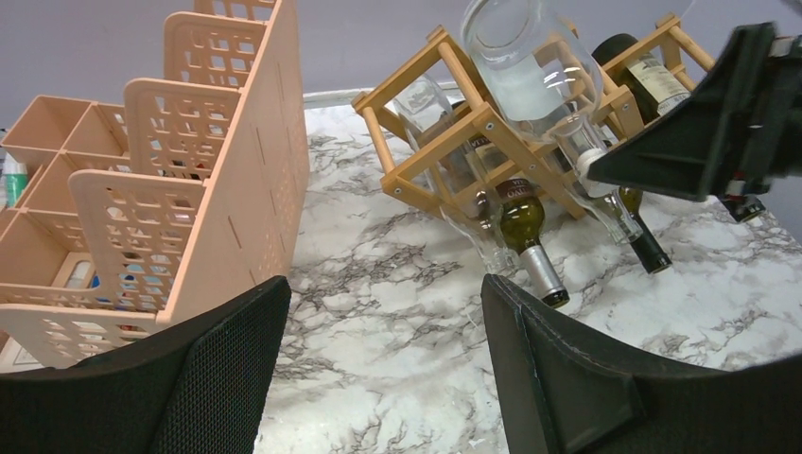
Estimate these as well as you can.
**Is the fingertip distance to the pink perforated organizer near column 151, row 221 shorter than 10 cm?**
No

